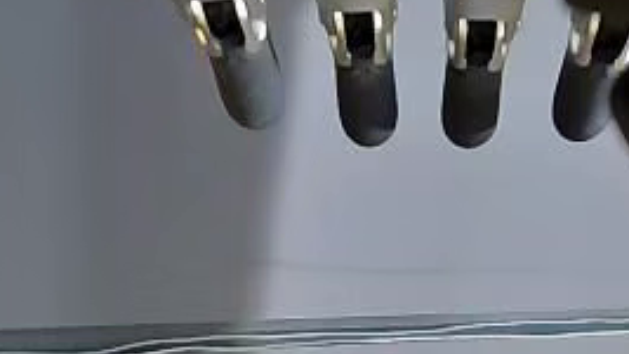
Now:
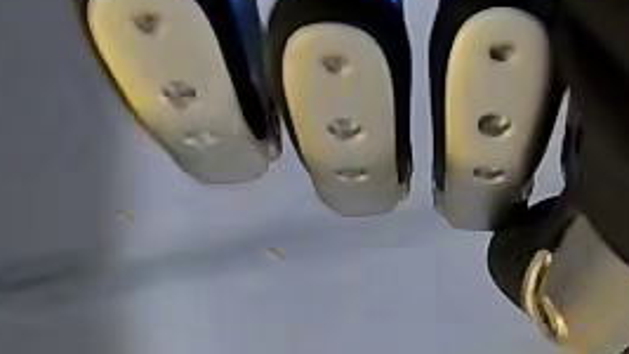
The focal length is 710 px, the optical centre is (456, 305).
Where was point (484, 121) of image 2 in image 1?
moved
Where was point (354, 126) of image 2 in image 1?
moved
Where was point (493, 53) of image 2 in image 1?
moved
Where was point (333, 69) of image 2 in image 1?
moved
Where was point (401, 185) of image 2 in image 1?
on the gripper
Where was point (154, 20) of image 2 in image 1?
moved
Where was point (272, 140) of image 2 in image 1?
on the gripper
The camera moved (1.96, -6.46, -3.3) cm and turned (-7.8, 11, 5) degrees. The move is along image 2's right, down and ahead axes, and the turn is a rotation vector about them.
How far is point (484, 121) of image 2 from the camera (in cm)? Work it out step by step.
Same point in image 1: it moved, so can't triangulate
Estimated depth ≈ 8.6 cm
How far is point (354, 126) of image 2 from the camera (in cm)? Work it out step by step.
Same point in image 1: it moved, so can't triangulate
Estimated depth ≈ 9.5 cm
